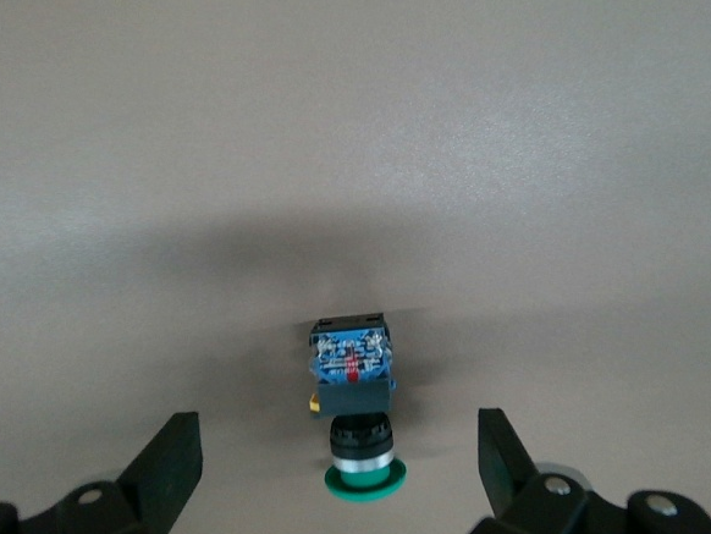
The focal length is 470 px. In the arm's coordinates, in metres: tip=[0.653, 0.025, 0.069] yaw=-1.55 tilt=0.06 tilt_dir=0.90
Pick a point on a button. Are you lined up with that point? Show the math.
Button: pixel (356, 409)
Where the gripper would land: (349, 378)
Error right in the image ≈ 0.003 m
Error up in the image ≈ -0.014 m
Image right, in the arm's axes = (cos(yaw), sin(yaw)) = (cos(-1.55), sin(-1.55)) = (0.021, -1.000)
Image up, in the arm's axes = (-sin(yaw), cos(yaw)) = (1.000, 0.021)
Move = error right × image right + error up × image up = 0.003 × (0.021, -1.000) + (-0.014) × (1.000, 0.021) = (-0.014, -0.003) m
Goal = tip + move = (0.653, 0.025) + (-0.014, -0.003) = (0.639, 0.022) m
Distance to move = √((-0.014)² + (-0.003)²) = 0.014 m
Lined up (within 0.02 m)? 0.014 < 0.02, so yes
